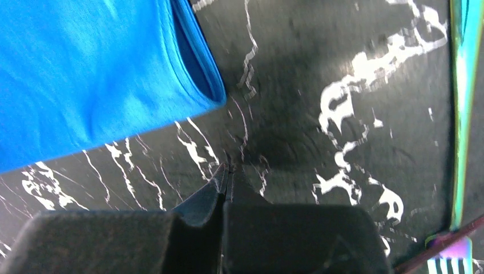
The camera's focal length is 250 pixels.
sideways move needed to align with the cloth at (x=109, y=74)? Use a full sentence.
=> Laterally, the cloth lies away from the gripper tips by 6.6 cm to the left.
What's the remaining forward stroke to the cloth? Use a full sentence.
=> Measured along the approach axis, the fingertips are short of the cloth by 3.5 cm.
